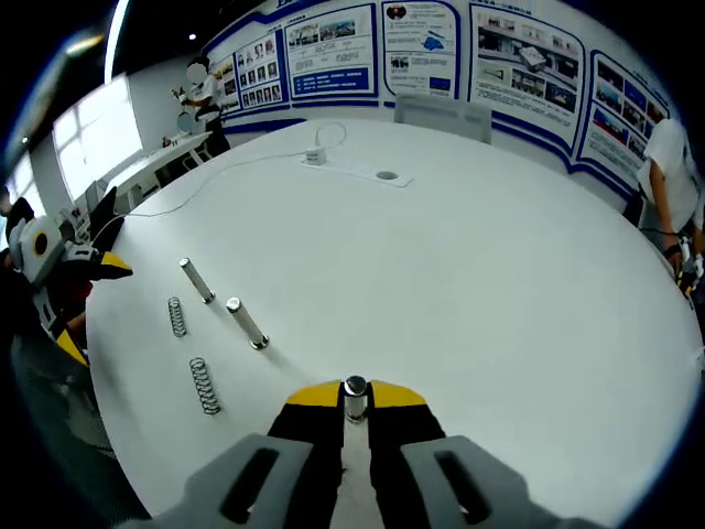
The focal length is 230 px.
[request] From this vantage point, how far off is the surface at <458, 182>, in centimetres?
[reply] ~40.1 centimetres.
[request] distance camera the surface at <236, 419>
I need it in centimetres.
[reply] ~13.8 centimetres.
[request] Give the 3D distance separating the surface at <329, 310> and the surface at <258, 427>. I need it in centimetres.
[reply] ~12.2 centimetres.
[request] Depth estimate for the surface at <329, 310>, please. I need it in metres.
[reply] ~0.211 metres.
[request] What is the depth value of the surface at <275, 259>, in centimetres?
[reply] ~26.1 centimetres.
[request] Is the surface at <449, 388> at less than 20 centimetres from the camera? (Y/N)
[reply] Y.
